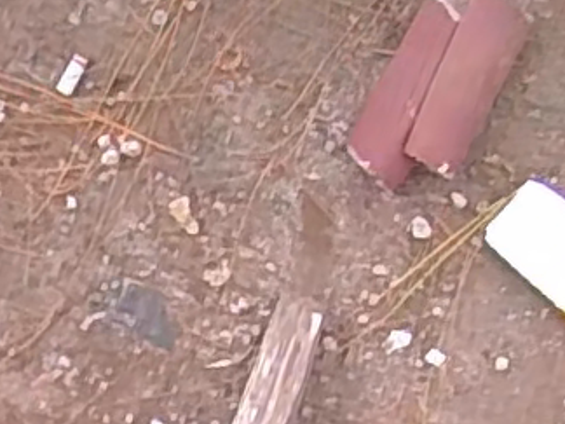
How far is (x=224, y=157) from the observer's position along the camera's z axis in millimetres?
650

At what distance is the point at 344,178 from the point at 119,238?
143 millimetres

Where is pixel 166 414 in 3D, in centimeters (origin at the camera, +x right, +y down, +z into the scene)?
(-7.2, 12.6, 68.2)

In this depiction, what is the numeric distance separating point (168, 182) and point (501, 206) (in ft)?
0.65

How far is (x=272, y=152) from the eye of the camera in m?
0.65

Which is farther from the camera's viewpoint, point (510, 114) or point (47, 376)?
point (47, 376)

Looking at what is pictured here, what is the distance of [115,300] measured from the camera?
67.5cm

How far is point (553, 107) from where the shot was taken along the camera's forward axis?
2.021 feet

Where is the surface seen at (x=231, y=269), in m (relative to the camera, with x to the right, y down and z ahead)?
(-0.031, 0.035, 0.658)

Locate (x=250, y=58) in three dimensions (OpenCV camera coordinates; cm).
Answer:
(-1.9, -9.1, 64.3)

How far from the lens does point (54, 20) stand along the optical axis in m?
0.66

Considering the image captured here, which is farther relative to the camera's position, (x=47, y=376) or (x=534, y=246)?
(x=47, y=376)

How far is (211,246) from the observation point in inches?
25.87

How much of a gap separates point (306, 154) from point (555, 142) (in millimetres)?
146

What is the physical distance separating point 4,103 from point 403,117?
24.8 cm

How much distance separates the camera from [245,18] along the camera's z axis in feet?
2.10

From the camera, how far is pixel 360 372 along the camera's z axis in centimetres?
65.6

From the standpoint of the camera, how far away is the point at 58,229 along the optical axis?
0.67 metres

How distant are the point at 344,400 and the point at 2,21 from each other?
1.021 feet

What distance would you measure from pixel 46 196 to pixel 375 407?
0.24m
